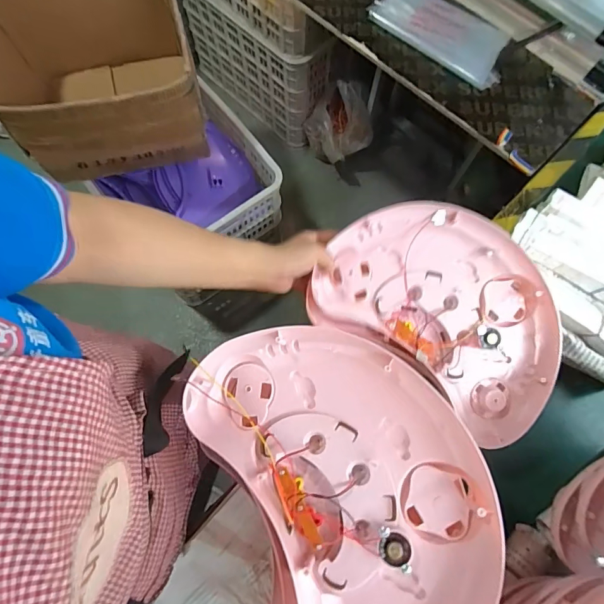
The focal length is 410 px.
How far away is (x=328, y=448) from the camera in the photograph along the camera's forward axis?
400 mm

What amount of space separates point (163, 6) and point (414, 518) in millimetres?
1246

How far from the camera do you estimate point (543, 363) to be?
0.526 m

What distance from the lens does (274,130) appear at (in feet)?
5.135

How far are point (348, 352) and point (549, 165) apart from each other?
0.588 metres

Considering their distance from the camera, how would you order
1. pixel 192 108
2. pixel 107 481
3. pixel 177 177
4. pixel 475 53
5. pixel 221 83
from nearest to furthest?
1. pixel 107 481
2. pixel 475 53
3. pixel 192 108
4. pixel 177 177
5. pixel 221 83

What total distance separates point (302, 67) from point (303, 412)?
1.143 meters

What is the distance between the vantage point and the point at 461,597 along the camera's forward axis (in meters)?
0.346

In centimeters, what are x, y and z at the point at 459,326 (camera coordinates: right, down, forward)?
(20.8, 3.2, 53.6)

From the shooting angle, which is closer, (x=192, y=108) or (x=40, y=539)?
(x=40, y=539)

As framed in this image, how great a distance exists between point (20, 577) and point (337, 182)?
144.2cm

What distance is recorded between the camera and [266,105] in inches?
58.23

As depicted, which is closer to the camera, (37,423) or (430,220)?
(37,423)

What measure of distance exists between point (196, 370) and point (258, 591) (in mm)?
307

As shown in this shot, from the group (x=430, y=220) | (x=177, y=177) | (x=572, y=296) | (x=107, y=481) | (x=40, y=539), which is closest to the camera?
(x=40, y=539)

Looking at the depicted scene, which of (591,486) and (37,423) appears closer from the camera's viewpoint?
(37,423)

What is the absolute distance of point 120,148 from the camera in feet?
3.063

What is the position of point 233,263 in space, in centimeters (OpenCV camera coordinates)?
(-7.3, -4.2, 43.4)

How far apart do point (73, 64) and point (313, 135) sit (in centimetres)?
74.2

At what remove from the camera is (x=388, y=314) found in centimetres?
53.3

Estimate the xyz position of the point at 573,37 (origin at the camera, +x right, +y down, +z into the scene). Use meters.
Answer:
(0.518, -0.505, 0.775)

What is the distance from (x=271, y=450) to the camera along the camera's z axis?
0.408m

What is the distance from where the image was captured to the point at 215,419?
417 millimetres
